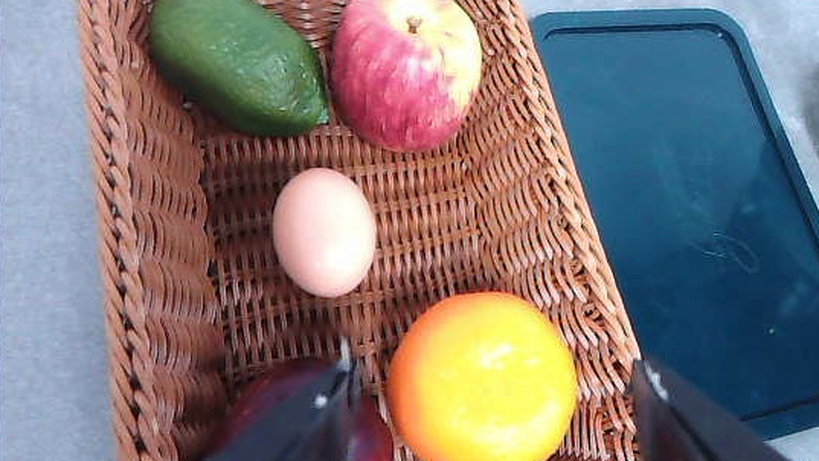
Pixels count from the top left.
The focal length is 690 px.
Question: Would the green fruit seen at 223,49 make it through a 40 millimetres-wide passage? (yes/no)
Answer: No

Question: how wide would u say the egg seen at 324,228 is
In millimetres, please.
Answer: 43

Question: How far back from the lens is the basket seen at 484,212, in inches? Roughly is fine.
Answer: 14

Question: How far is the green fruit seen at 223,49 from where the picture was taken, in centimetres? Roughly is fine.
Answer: 30

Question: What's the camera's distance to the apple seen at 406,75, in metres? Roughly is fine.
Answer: 0.30

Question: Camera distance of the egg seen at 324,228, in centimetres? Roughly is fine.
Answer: 29

